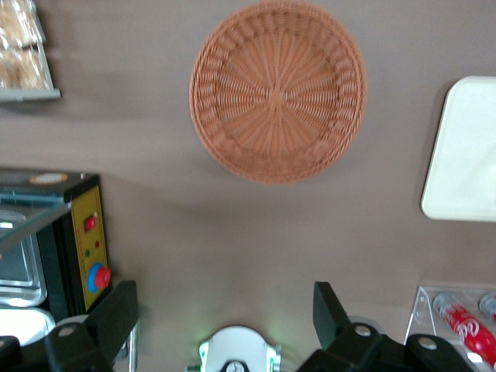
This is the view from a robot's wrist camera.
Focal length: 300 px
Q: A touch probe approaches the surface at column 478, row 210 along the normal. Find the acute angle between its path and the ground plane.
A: 86°.
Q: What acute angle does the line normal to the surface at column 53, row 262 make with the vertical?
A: 12°.
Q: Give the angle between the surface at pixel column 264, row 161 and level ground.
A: 49°.
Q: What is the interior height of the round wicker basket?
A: 0.048m.
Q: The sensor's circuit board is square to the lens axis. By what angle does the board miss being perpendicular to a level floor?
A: 72°.
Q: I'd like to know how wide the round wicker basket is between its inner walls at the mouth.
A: 0.274m.
